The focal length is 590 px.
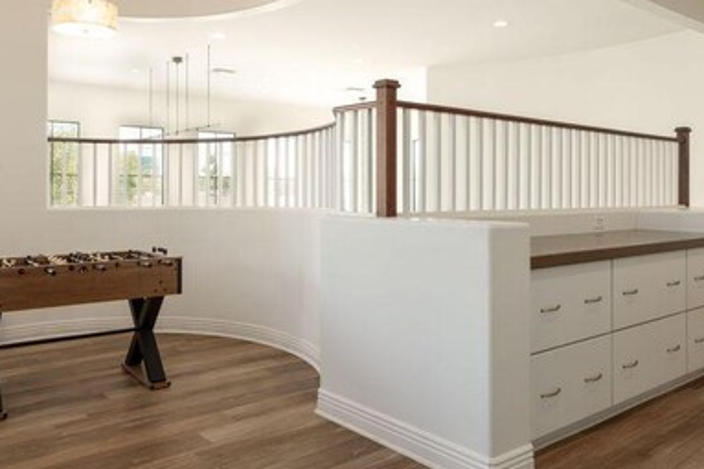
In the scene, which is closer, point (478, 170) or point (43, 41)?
point (478, 170)

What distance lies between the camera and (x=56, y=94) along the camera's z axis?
31.4 ft

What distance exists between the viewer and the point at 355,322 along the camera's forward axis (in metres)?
3.08

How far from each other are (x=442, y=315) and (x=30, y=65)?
393 cm

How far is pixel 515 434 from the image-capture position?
2.58 m

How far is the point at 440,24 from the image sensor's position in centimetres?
604

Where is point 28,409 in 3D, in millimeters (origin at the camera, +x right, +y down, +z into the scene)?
(-1792, 958, 3250)

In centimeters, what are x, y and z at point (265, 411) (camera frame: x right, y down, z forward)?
(-48, 96, 330)

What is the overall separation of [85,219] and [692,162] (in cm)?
604

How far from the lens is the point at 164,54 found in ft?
23.5

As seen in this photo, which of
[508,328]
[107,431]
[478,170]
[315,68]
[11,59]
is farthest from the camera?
[315,68]

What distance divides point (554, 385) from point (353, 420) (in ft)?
3.22

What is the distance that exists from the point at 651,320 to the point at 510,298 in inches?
52.8

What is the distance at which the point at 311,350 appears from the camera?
4270 millimetres

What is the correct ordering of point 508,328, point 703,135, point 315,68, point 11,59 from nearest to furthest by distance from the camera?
point 508,328 < point 11,59 < point 703,135 < point 315,68

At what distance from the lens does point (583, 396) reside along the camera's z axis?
117 inches

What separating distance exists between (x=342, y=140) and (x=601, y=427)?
80.0 inches

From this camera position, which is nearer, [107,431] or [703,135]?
[107,431]

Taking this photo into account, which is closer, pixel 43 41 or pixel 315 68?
pixel 43 41

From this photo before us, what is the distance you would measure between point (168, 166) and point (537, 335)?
3.73 m

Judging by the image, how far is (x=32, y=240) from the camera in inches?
182

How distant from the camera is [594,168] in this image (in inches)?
168

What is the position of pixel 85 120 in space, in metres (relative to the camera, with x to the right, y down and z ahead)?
(-4.69, -2.01, 9.97)
